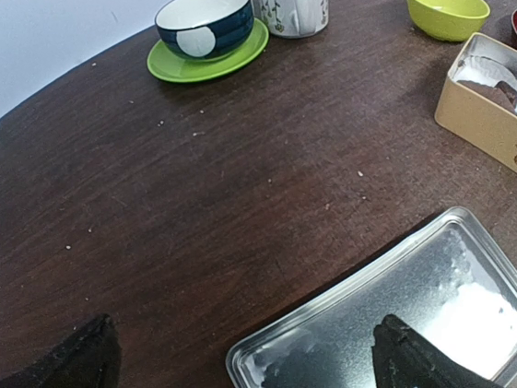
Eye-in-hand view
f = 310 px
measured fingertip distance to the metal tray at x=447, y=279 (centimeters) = 15.4
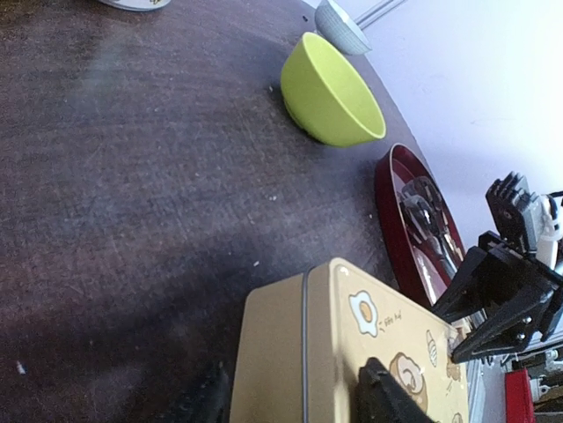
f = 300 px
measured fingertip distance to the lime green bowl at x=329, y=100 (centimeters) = 17.5
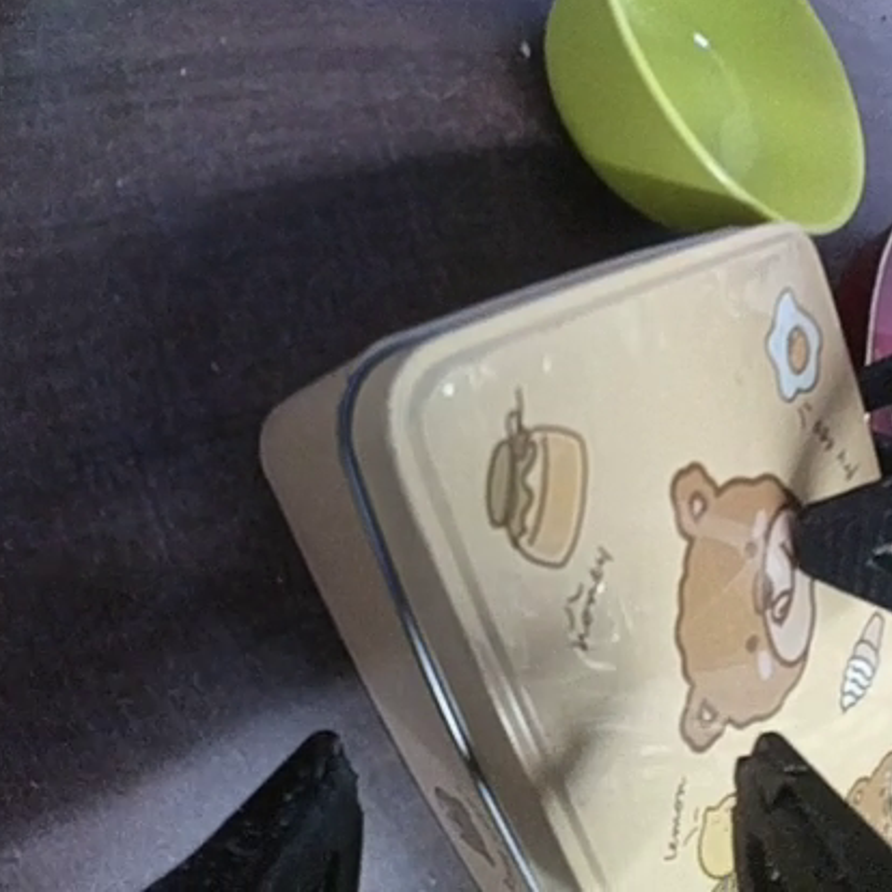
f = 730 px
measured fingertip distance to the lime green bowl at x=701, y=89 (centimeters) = 21.0
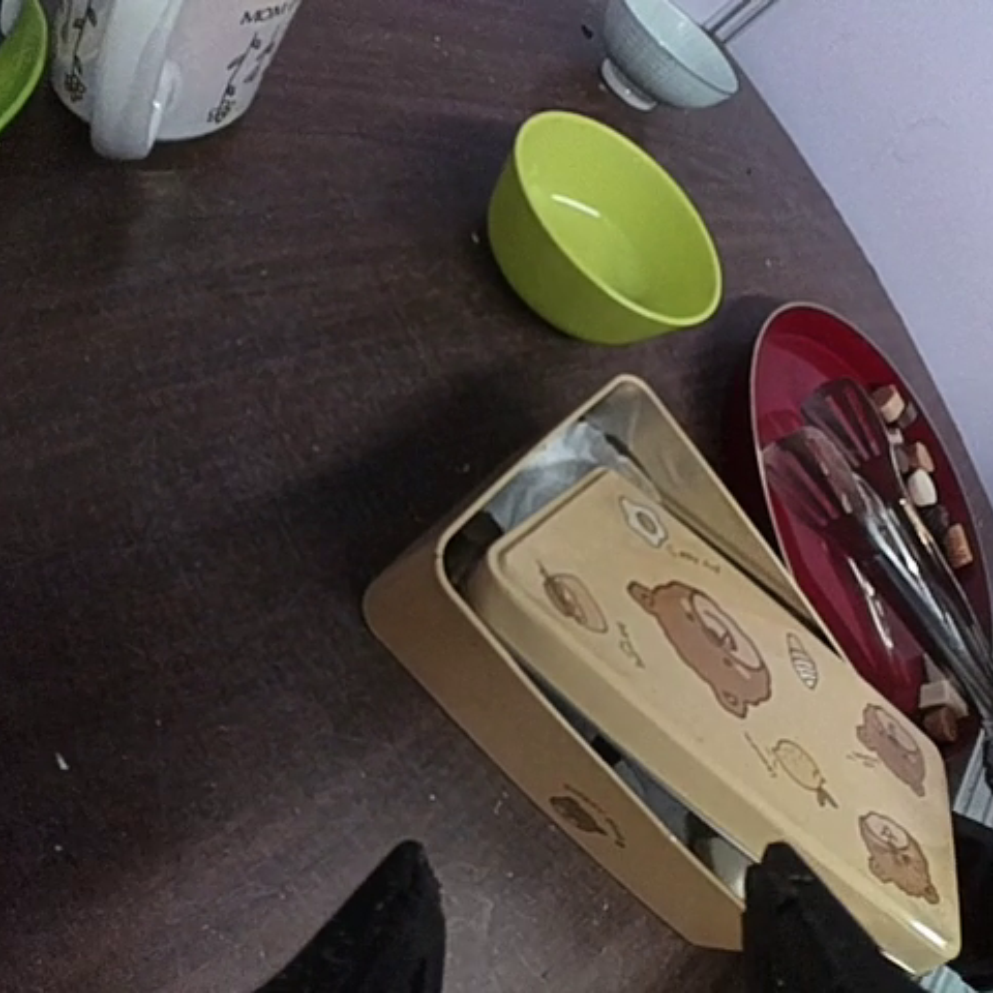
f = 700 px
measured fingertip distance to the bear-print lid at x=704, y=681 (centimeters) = 10.1
